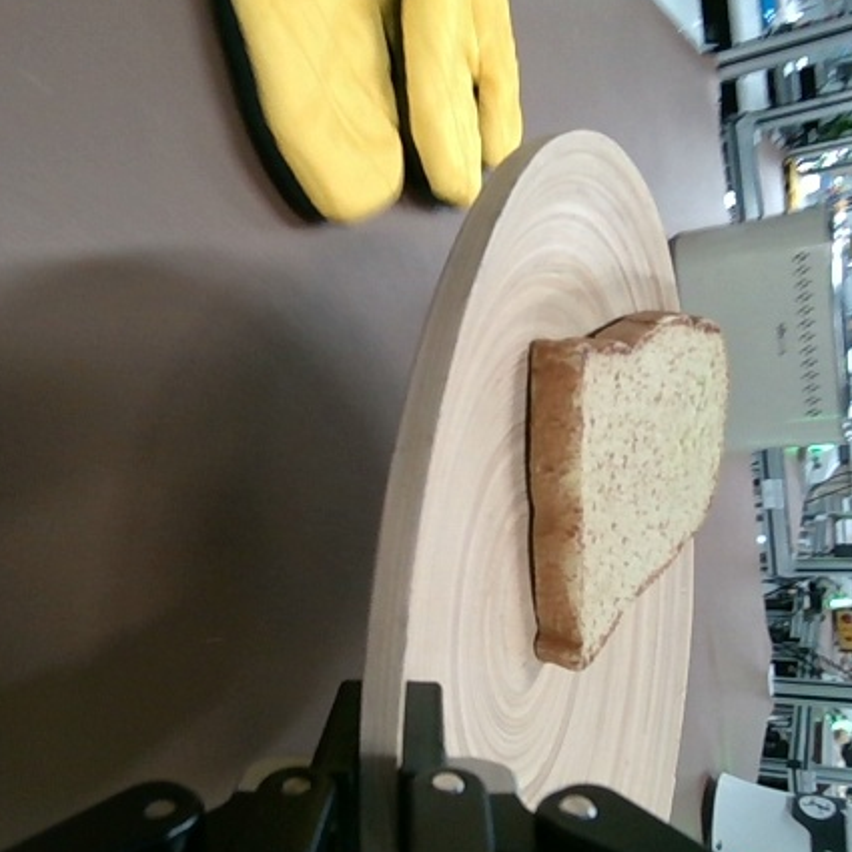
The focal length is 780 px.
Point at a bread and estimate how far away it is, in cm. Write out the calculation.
Pixel: (628, 399)
Endpoints: (627, 317), (627, 606)
Size in pixels = 606 - 317 = 289 px
Real size ≈ 10.3 cm
Depth = focal length * real size / size in pixels = 780 * 10.3 / 289 = 27.8 cm
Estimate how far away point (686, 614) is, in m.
0.362
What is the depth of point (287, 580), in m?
0.282
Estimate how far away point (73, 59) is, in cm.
21.6
